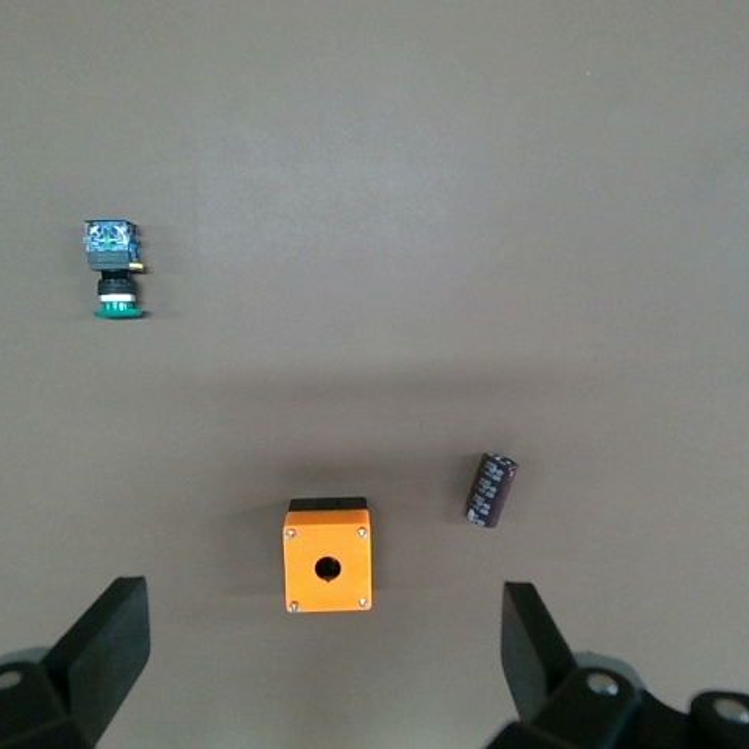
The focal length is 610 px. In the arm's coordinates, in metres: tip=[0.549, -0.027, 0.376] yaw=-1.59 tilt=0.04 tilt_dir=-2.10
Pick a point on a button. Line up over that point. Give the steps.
Button: at (111, 270)
Spot straight below the gripper: (340, 386)
Offset right in the picture ≈ -0.184 m
Offset up in the picture ≈ 0.103 m
Picture right, in the arm's axes = (cos(yaw), sin(yaw)) = (cos(-1.59), sin(-1.59)) = (-0.019, -1.000)
Picture up, in the arm's axes = (-sin(yaw), cos(yaw)) = (1.000, -0.019)
Move = offset right × picture right + offset up × picture up = -0.184 × (-0.019, -1.000) + 0.103 × (1.000, -0.019) = (0.106, 0.182) m
Target = tip + move = (0.549, -0.027) + (0.106, 0.182) = (0.655, 0.155) m
Distance to move = √(0.106² + 0.182²) = 0.211 m
Already lined up (within 0.02 m)? 0.211 ≥ 0.02, so no
